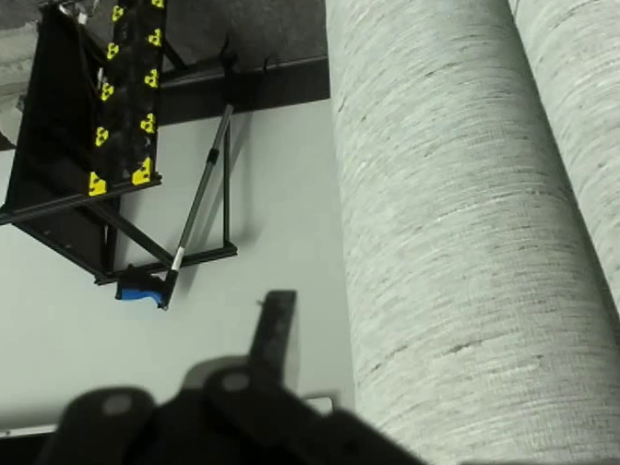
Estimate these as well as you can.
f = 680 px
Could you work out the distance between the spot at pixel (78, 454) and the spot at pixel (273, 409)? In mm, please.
29 mm.
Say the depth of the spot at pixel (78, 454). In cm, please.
9.9 cm.
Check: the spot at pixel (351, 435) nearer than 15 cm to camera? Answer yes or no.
Yes.
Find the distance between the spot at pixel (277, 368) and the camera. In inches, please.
5.0 in.
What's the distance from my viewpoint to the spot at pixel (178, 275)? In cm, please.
172.4 cm.
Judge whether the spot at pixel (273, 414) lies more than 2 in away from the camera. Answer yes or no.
Yes.
